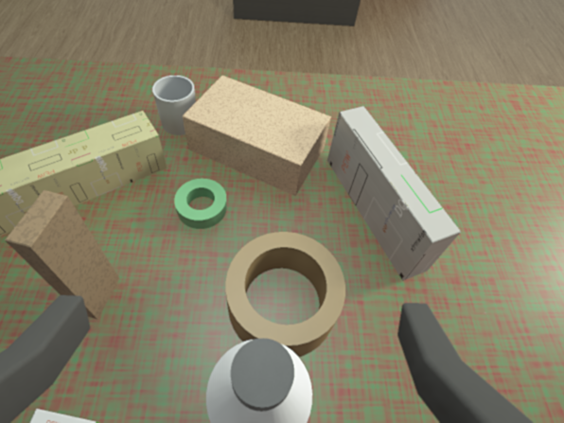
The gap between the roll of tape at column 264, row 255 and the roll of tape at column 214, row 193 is 62 millimetres.
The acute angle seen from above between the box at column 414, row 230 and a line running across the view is 67°.
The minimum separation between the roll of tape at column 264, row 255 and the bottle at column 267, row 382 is 22 millimetres.
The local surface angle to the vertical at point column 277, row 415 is 25°.
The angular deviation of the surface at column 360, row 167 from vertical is 0°.
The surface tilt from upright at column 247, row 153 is 0°.
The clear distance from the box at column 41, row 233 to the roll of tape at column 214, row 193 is 88 millimetres.
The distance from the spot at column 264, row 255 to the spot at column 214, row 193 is 109 millimetres.
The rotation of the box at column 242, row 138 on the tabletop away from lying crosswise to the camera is 26°.
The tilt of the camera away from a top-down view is 34°.
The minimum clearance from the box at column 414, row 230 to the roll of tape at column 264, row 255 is 75 millimetres.
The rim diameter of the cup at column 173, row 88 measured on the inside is 47 millimetres.
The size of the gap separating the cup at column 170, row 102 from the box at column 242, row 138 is 13 millimetres.
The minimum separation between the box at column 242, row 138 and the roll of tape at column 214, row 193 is 40 millimetres.
